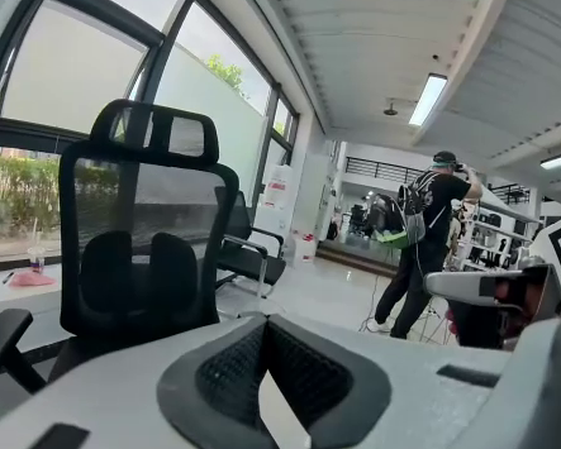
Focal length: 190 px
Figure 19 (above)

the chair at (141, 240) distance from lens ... 44.6 cm.
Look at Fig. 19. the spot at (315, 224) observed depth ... 327.7 cm.
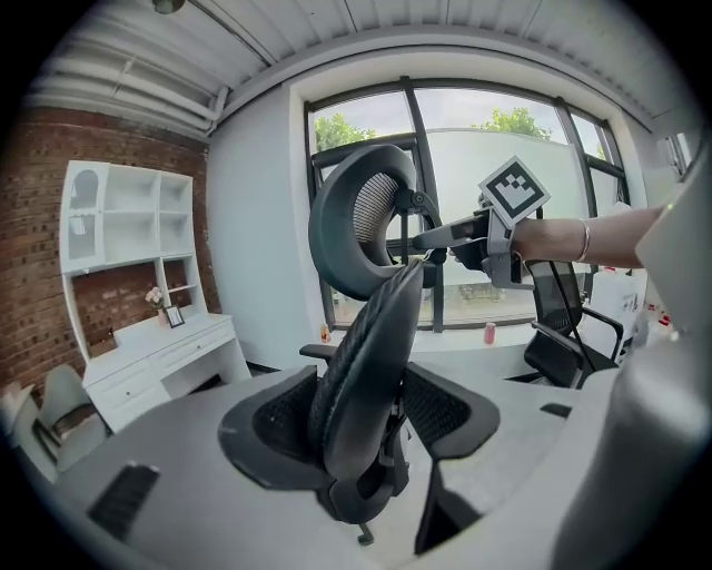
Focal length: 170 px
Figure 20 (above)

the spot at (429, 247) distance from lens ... 23.7 cm.
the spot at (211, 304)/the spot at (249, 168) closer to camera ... The spot at (249, 168).
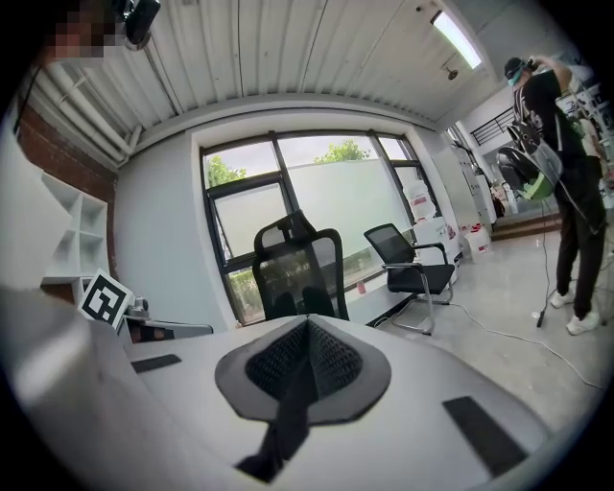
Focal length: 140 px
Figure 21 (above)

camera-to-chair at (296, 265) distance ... 70.0 cm.
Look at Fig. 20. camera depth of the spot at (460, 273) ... 121.3 cm.
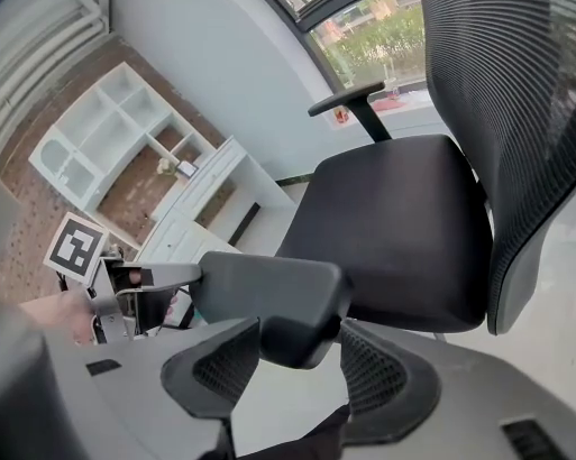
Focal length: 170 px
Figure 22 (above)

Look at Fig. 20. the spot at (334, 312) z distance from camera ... 155.1 cm.
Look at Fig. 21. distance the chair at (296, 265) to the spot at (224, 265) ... 105.0 cm.
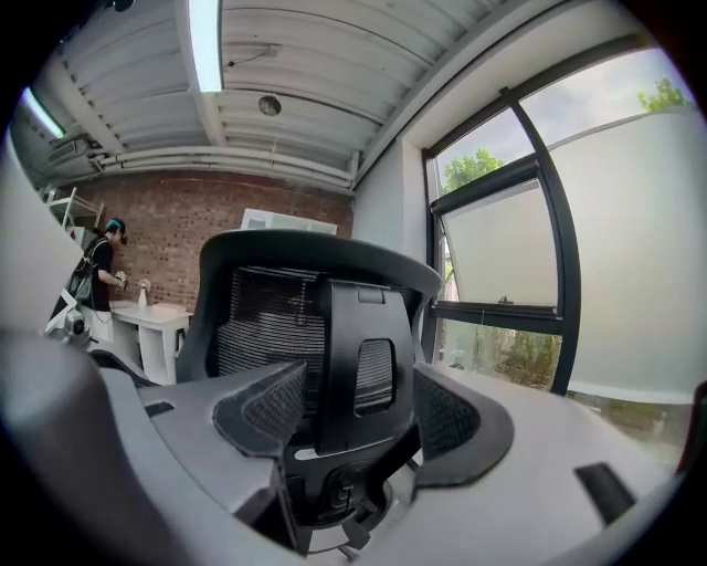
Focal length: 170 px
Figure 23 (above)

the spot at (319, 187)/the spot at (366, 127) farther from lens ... The spot at (319, 187).
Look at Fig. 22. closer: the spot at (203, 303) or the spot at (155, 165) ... The spot at (203, 303).
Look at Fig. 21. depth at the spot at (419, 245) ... 127.5 cm.
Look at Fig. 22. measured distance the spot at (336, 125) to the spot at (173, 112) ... 129.2 cm.
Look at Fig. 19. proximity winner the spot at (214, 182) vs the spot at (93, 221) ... The spot at (93, 221).
